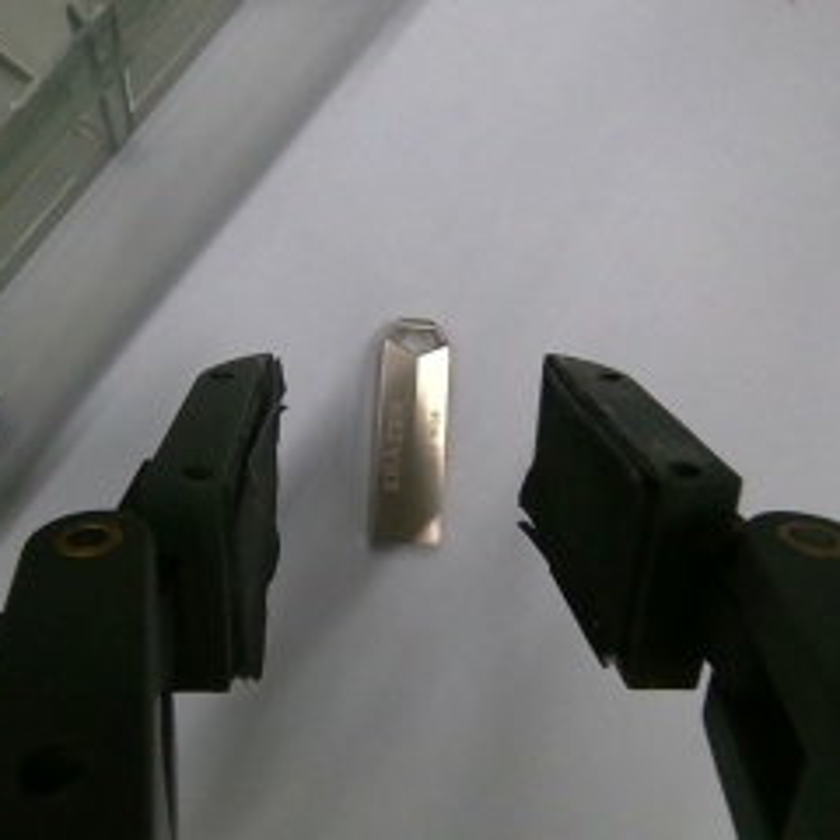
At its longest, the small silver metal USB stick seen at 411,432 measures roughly 4 centimeters.
